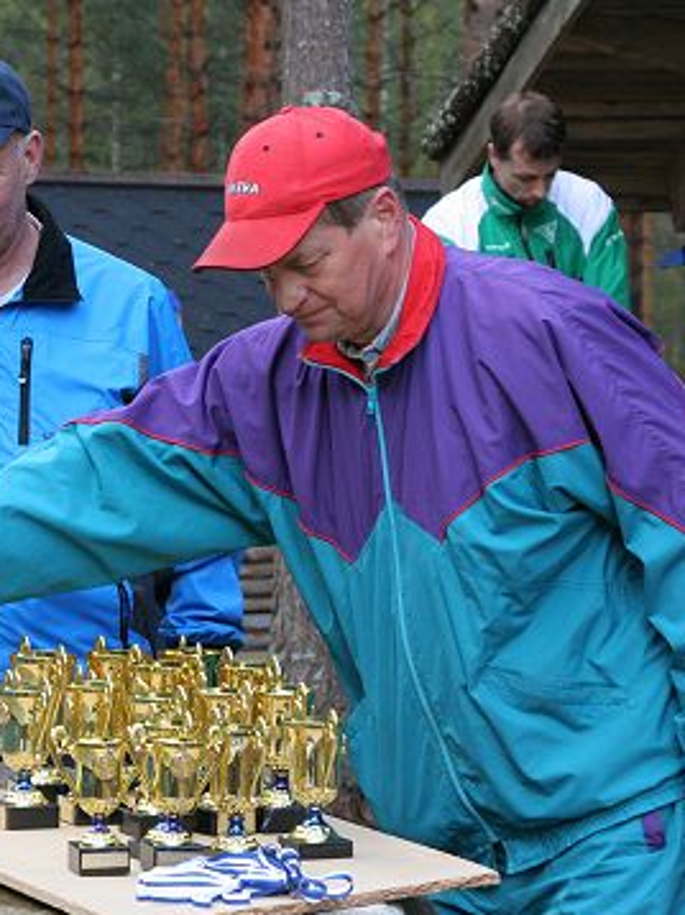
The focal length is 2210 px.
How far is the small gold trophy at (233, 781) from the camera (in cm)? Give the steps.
Endpoints: (240, 724), (232, 852)
Real size ~ 19.2 cm
Apparent size = sqrt((240 - 232)**2 + (852 - 724)**2) = 128 px
Distance from the camera = focal length * real size / apparent size = 2210 * 19.2 / 128 = 331.5 cm
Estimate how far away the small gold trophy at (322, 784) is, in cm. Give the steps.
Endpoints: (306, 716), (320, 858)
Real size ~ 21.4 cm
Apparent size = sqrt((320 - 306)**2 + (858 - 716)**2) = 143 px
Distance from the camera = focal length * real size / apparent size = 2210 * 21.4 / 143 = 330.7 cm
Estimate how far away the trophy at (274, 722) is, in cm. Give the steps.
Endpoints: (283, 682), (283, 832)
Real size ~ 23.1 cm
Apparent size = 832 - 682 = 150 px
Distance from the camera = focal length * real size / apparent size = 2210 * 23.1 / 150 = 340.3 cm
